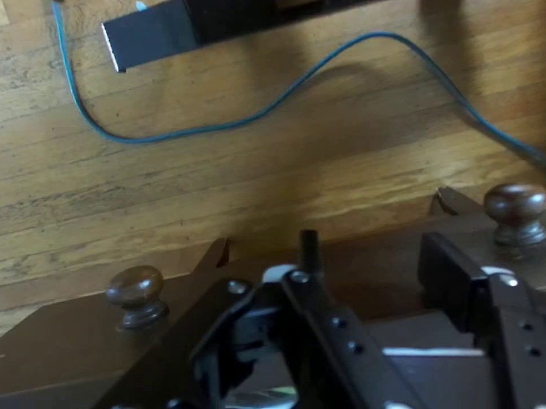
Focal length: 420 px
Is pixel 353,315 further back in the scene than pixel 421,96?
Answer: no
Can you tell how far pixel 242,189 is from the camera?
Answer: 80.2 centimeters
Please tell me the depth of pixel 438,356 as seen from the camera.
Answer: 9.3 centimeters
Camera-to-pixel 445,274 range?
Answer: 13.6 centimeters
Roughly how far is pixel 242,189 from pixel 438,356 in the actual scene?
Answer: 71.8 centimeters
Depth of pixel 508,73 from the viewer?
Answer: 71.1 centimeters
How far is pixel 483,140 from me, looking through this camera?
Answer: 74.1 centimeters
